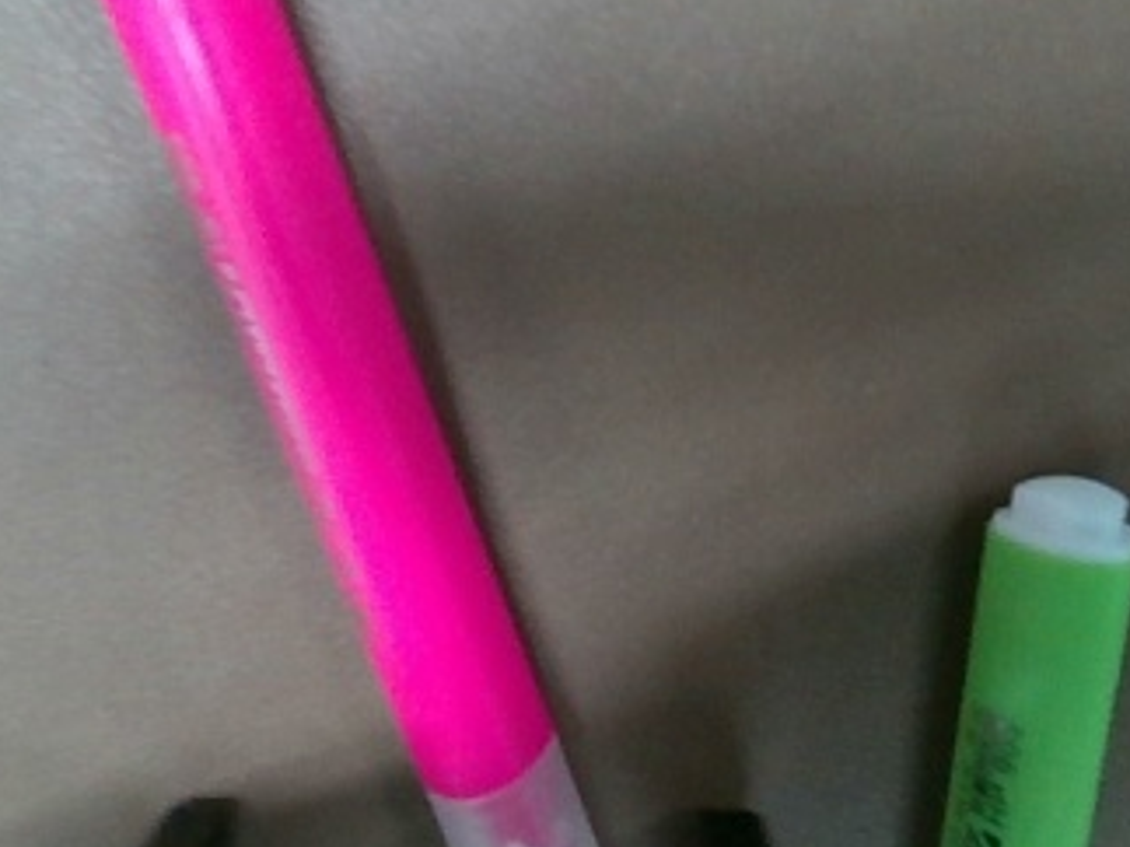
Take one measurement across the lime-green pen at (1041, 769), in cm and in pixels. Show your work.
Actual size ≈ 1.5 cm
Edge pixels: (953, 755), (1101, 780)
Size in pixels = √((1101 − 953)² + (780 − 755)²) = 150 px
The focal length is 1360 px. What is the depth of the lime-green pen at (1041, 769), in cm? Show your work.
Depth = focal length × actual size ÷ size in pixels = 1360 × 1.5 ÷ 150 = 13.6 cm
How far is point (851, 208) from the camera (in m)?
0.14
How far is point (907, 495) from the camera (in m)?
0.15
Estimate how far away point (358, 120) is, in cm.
13.9
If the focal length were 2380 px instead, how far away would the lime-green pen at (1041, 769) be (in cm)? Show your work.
Depth = focal length × actual size ÷ size in pixels = 2380 × 1.5 ÷ 150 = 23.8 cm
